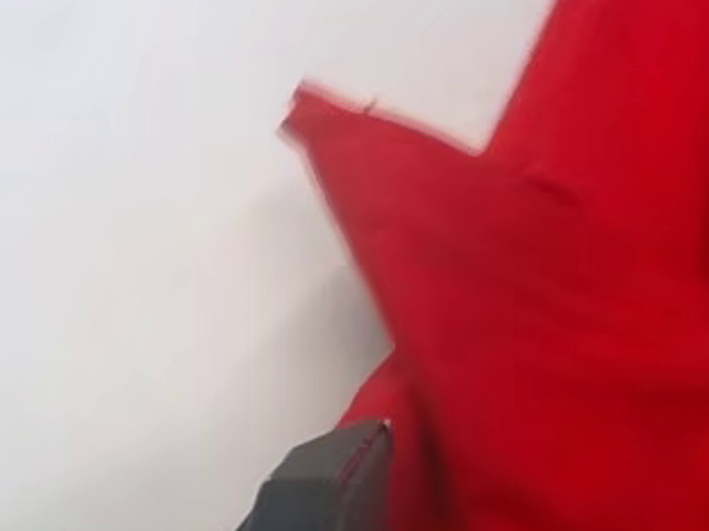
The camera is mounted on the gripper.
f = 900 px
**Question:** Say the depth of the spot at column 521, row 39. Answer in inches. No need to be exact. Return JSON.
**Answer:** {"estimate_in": 9}

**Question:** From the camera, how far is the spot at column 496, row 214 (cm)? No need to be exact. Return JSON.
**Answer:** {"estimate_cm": 14}

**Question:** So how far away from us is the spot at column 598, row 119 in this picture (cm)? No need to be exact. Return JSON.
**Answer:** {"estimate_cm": 17}

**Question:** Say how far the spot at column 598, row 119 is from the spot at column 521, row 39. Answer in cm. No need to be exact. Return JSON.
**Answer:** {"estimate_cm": 7}

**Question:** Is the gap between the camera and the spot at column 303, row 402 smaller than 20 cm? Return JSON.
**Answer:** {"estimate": true}

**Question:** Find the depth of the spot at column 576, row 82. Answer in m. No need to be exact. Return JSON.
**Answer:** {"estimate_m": 0.18}

